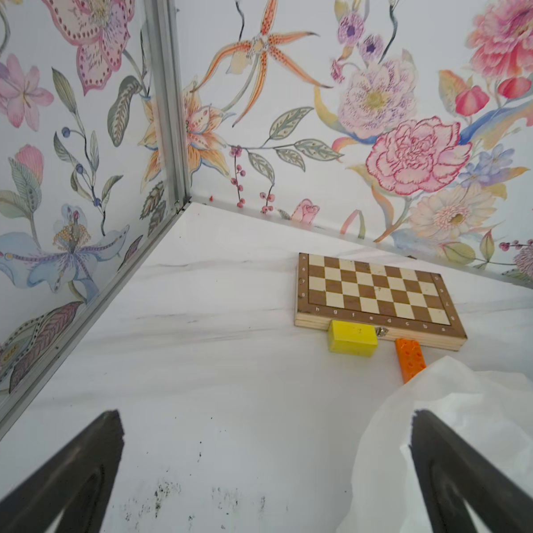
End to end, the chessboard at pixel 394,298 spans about 24.1 cm.
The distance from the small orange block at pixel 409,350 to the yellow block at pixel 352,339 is 8.5 cm.
